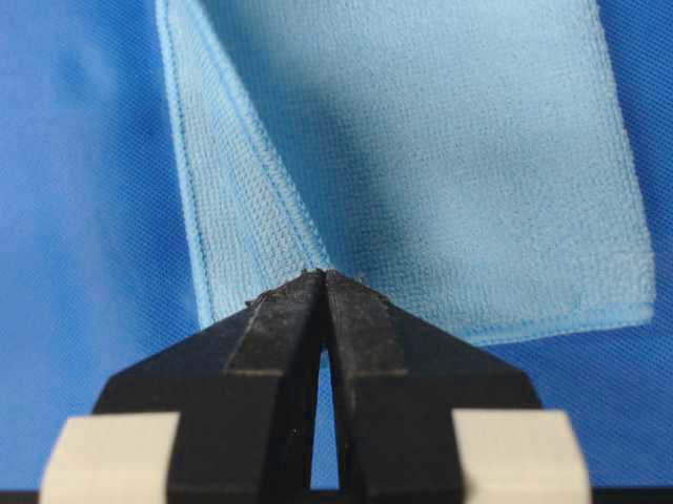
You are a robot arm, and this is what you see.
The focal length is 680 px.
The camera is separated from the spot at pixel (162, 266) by 8 in.
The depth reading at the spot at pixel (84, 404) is 8 in.
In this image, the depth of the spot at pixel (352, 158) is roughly 8 in.
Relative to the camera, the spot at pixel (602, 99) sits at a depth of 8 in.
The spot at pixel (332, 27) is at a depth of 8 in.
